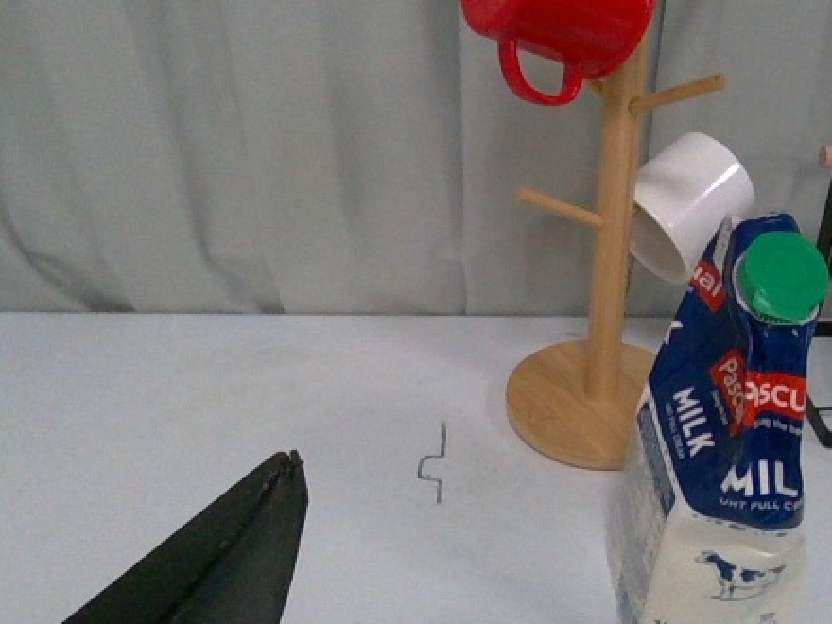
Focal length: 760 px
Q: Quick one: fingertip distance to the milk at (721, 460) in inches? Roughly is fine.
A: 8
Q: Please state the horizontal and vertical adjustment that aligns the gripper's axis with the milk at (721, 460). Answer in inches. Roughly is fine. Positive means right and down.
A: (2, 5)
